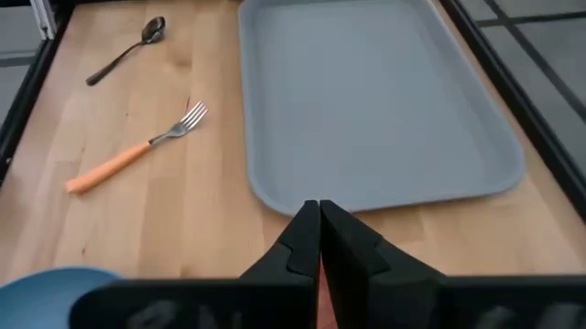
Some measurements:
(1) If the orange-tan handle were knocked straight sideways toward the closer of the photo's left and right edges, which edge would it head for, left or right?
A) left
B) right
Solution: A
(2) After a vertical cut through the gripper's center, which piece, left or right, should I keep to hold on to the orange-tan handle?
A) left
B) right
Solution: A
